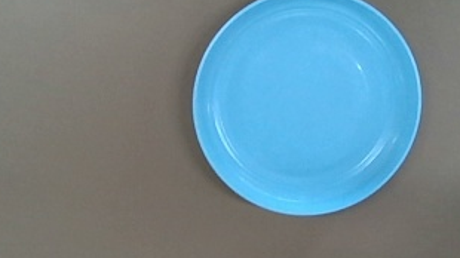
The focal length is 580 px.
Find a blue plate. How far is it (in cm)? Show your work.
Position in the image: (306, 94)
Opposite edges: (193, 101), (420, 101)
Size in the image = 420 − 193 = 227 px
Physical size ≈ 20.0 cm
Distance from the camera = focal length × physical size ÷ size in the image = 580 × 20.0 ÷ 227 = 51.1 cm
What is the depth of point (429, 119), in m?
0.53
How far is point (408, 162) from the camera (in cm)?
53.4
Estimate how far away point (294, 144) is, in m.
0.53
